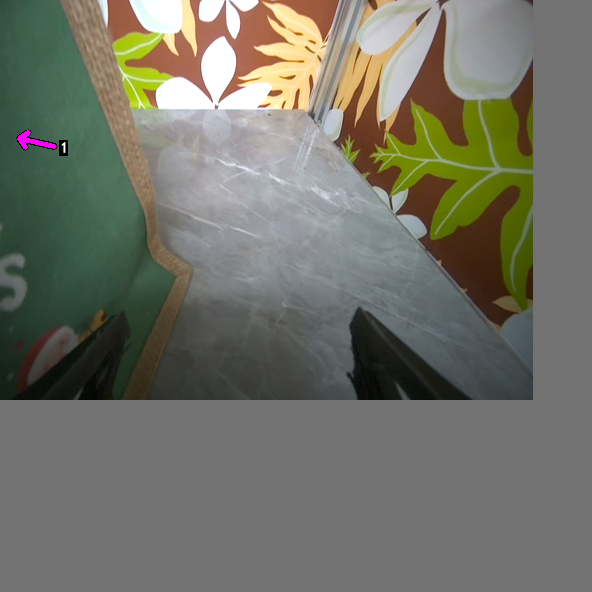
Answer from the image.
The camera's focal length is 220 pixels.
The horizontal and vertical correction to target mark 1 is 7.5cm left and 7.1cm up.
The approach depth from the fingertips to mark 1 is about 1.5cm.
